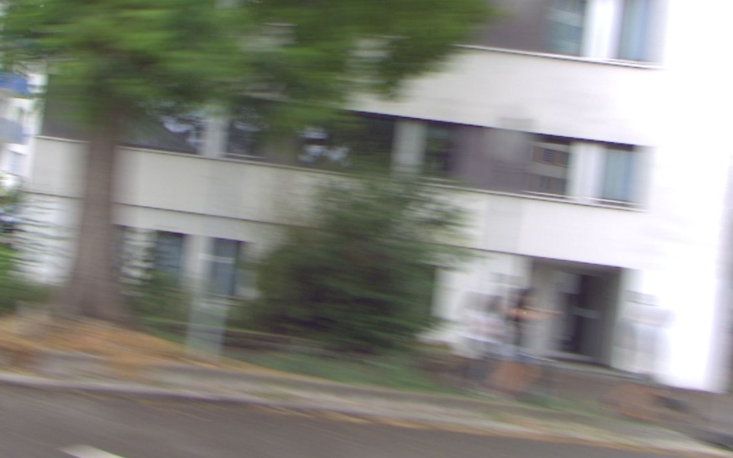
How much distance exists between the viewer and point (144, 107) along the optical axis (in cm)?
648

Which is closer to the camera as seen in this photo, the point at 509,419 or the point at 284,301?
the point at 509,419

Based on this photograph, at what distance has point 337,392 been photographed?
7.76 metres

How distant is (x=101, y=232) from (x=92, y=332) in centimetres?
119

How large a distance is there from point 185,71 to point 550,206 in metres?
11.4

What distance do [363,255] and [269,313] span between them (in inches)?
75.9

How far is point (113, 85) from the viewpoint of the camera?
6609 mm

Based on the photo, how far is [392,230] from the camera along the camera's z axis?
11651 millimetres

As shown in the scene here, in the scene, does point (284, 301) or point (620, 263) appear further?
point (620, 263)

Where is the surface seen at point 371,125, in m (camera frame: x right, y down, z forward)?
(0.10, -2.30, 16.34)

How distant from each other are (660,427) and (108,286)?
728 cm

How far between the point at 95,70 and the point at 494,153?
36.0 ft

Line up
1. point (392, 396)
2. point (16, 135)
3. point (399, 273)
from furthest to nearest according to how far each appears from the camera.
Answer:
point (16, 135)
point (399, 273)
point (392, 396)

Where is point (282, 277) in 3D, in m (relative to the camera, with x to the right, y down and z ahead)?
(-1.45, 0.81, 11.89)

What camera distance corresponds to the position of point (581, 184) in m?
16.0

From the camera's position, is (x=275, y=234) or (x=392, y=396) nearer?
(x=392, y=396)

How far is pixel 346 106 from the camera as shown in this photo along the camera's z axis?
26.8ft

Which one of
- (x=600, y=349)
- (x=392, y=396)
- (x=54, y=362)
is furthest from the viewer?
(x=600, y=349)

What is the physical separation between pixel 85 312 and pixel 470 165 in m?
10.1

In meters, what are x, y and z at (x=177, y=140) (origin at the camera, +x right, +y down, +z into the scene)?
(-6.25, -2.78, 22.90)

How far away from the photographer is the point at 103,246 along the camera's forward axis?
7877 mm

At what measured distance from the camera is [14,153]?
44842mm

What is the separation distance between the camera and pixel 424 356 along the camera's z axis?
486 inches
